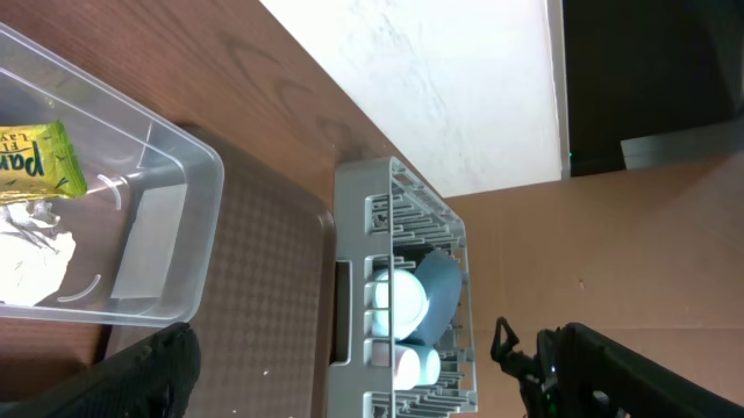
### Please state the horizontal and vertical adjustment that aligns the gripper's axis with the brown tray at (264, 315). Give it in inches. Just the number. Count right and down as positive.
[-5.1, 9.2]

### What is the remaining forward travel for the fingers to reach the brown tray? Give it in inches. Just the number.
10.7

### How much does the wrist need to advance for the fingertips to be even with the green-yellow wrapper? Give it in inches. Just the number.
5.7

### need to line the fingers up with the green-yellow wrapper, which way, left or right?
left

